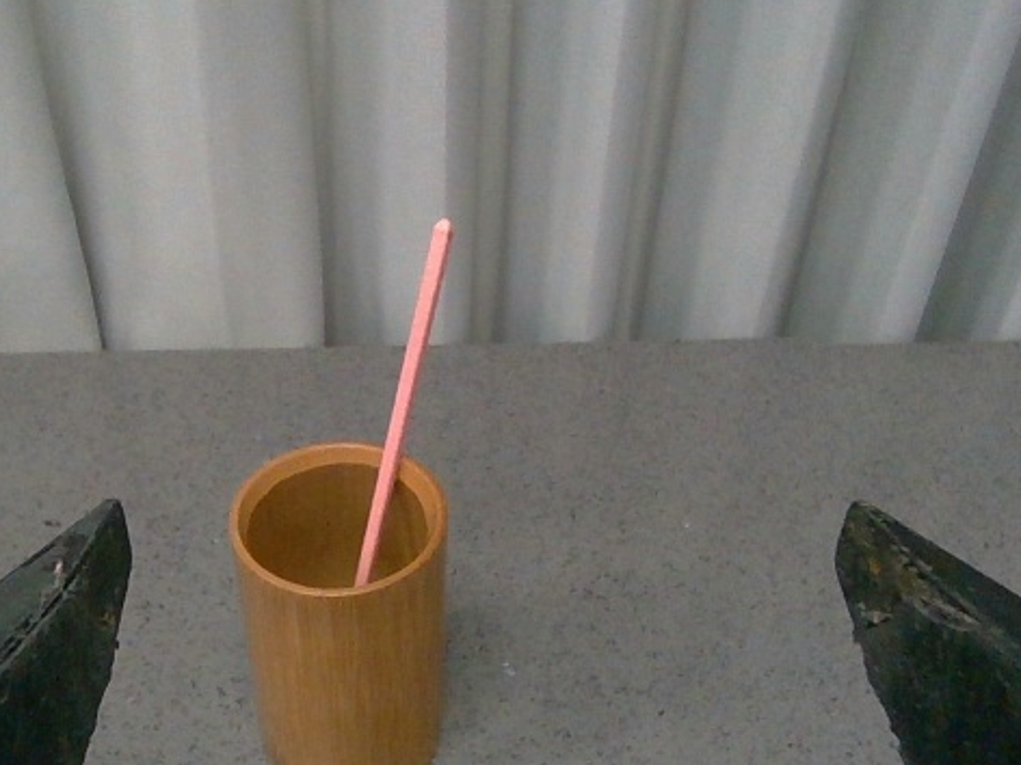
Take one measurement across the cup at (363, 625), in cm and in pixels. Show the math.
True size ≈ 7.2 cm
Endpoints: (245, 625), (442, 625)
Size in pixels = 442 - 245 = 197 px
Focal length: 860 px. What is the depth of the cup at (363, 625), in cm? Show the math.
Depth = focal length × true size / size in pixels = 860 × 7.2 / 197 = 31.4 cm
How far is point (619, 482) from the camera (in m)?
0.522
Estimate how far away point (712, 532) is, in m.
0.485
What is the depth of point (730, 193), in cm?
63.3
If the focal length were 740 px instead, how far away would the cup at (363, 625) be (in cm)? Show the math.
Depth = focal length × true size / size in pixels = 740 × 7.2 / 197 = 27.0 cm
